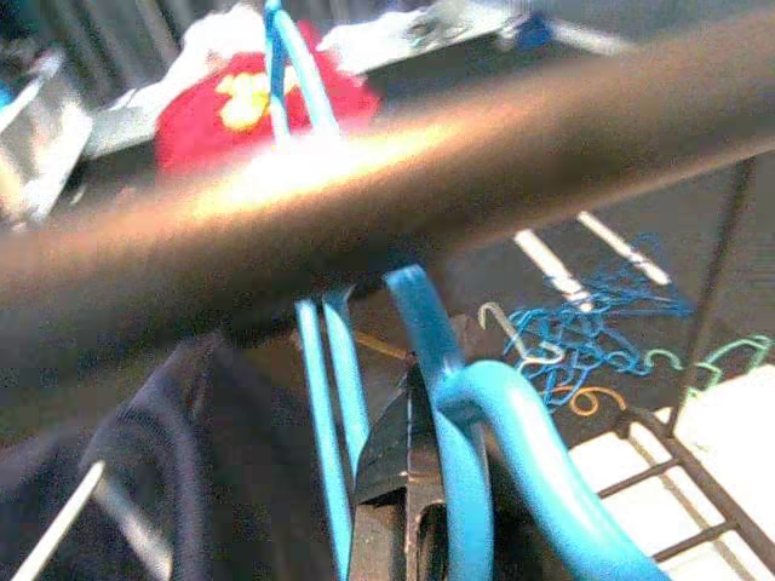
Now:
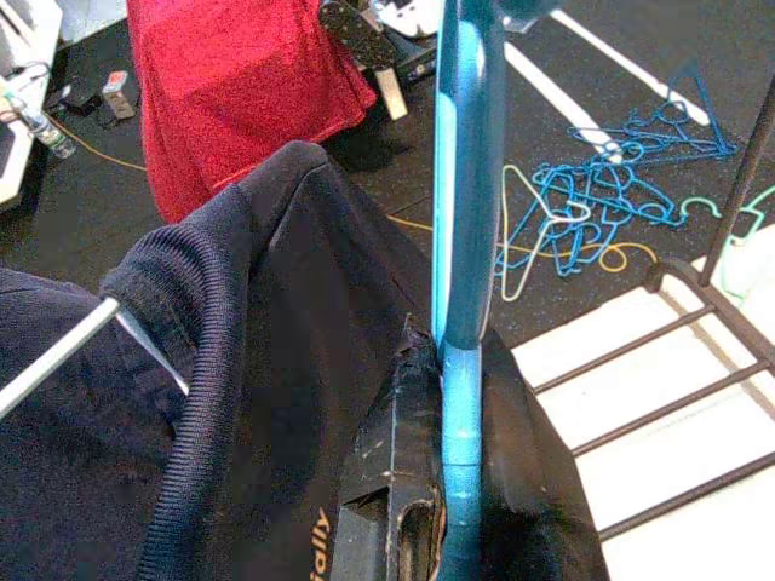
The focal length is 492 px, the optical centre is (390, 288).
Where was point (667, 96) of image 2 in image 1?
[630, 256]
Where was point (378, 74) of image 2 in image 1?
hidden
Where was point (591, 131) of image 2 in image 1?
[563, 281]
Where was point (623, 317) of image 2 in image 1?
[594, 462]
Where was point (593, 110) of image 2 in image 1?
[566, 263]
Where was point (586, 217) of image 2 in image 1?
[559, 360]
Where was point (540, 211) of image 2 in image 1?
[515, 351]
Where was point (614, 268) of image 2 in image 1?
[585, 411]
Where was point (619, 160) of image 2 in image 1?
[588, 309]
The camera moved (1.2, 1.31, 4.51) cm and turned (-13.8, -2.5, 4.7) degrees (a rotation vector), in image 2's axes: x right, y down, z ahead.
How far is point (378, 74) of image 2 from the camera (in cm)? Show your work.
In image 1: hidden, so can't triangulate
Depth by eye ~ 125.9 cm
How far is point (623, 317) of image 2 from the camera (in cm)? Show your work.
In image 1: (594, 462)
Lens distortion: small
Without the rotation = (594, 462) rotated by (13.8, 2.5, -4.7) degrees = (617, 322)
Shift in x = 617 - 623 = -6 px, too small to triangulate
Depth by eye ~ 90.8 cm
